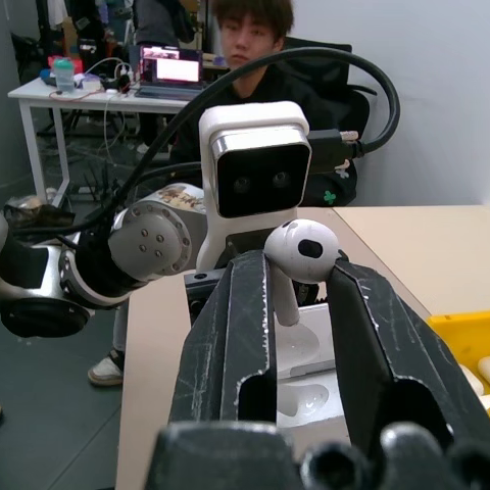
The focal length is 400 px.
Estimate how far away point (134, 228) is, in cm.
27.2
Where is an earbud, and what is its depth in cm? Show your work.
Position in the image: (302, 247)
Edge pixels: (271, 233), (333, 264)
Size in pixels = sqrt((333 - 271)^2 + (264 - 233)^2) = 69 px
Actual size: about 1.7 cm
Distance = focal length * actual size / size in pixels = 400 * 1.7 / 69 = 9.9 cm
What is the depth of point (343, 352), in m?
0.080
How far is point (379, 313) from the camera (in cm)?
6.9
